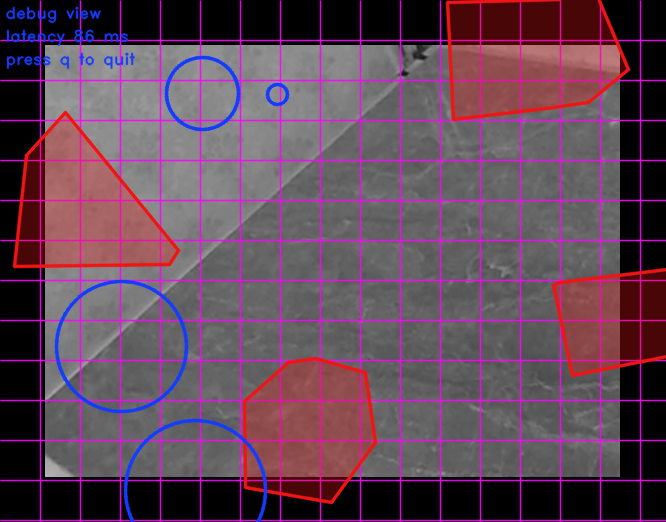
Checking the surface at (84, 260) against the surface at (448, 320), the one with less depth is the surface at (448, 320).
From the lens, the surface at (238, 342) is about 60.7 centimeters away.
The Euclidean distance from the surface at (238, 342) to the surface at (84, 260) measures 23.8 centimeters.
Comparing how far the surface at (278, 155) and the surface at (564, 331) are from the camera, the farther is the surface at (278, 155).
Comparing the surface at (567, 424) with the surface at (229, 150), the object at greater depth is the surface at (229, 150).
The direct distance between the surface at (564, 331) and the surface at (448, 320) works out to 8.3 centimeters.
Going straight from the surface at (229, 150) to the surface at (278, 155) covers 6.3 centimeters.
